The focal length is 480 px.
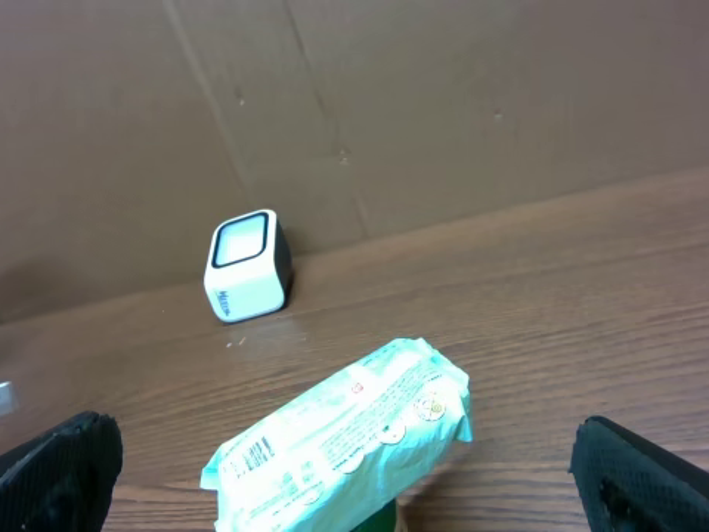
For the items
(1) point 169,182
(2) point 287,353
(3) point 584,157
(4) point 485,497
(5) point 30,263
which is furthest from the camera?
(5) point 30,263

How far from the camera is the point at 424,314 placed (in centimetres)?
45.4

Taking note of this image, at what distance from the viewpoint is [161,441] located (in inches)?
16.33

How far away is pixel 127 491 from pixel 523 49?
562mm

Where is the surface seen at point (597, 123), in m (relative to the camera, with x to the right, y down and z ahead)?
(0.270, -0.158, 0.533)

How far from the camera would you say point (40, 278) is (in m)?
0.82

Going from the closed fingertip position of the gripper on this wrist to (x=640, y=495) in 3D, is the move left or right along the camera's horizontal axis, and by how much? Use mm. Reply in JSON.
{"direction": "right", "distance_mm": 46}

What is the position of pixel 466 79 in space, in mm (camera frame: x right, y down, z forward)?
(125, -209, 535)

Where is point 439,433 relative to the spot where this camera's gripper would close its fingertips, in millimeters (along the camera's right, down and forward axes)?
(39, 39, 115)

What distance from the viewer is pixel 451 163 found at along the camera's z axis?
58.4 cm

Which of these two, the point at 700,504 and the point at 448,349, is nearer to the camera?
the point at 700,504

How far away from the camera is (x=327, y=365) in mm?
431

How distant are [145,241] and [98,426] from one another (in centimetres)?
70.2

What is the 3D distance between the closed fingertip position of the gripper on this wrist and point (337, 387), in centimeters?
13.7

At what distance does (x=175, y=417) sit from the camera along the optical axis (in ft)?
1.44

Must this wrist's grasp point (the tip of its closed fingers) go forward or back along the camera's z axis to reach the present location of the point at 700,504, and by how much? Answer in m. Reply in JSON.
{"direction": "back", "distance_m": 0.032}

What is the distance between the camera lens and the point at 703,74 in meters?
0.49

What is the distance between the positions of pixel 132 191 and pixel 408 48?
43.7 cm

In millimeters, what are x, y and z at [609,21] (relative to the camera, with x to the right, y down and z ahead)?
(258, -248, 484)

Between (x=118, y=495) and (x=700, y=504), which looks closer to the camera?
(x=700, y=504)

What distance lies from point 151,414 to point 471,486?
1.034ft

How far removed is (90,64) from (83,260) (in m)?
0.32

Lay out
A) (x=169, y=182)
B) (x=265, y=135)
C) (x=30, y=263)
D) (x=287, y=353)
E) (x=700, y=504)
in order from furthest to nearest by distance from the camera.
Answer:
(x=30, y=263) → (x=169, y=182) → (x=265, y=135) → (x=287, y=353) → (x=700, y=504)

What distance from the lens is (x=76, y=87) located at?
24.67 inches

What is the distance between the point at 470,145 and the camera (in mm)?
569

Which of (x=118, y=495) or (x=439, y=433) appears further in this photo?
(x=118, y=495)

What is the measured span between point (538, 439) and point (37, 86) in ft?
2.40
